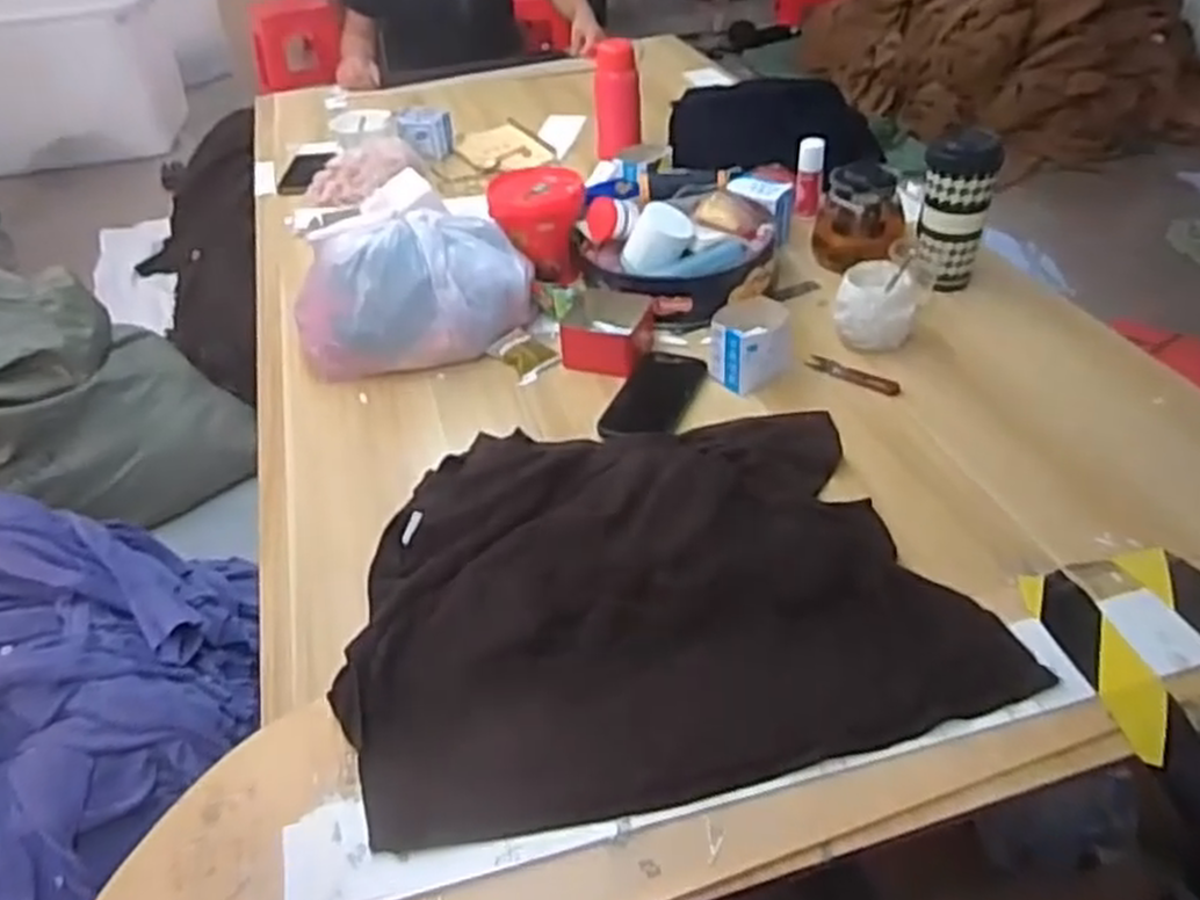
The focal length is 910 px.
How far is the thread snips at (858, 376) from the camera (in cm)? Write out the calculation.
Opposite edges: (806, 360), (901, 392)
Real size ≈ 11.8 cm
Size in pixels = √((901 - 806)² + (392 - 360)²) = 100 px
Distance from the camera = focal length × real size / size in pixels = 910 × 11.8 / 100 = 107.4 cm
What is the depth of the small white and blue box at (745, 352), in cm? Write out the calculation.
Opposite edges: (747, 298), (747, 394)
Real size ≈ 11.1 cm
Size in pixels = 394 - 298 = 96 px
Distance from the camera = focal length × real size / size in pixels = 910 × 11.1 / 96 = 105.2 cm
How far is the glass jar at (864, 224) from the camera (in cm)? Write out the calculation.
Opposite edges: (841, 165), (841, 273)
Real size ≈ 14.5 cm
Size in pixels = 273 - 165 = 108 px
Distance from the camera = focal length × real size / size in pixels = 910 × 14.5 / 108 = 122.2 cm
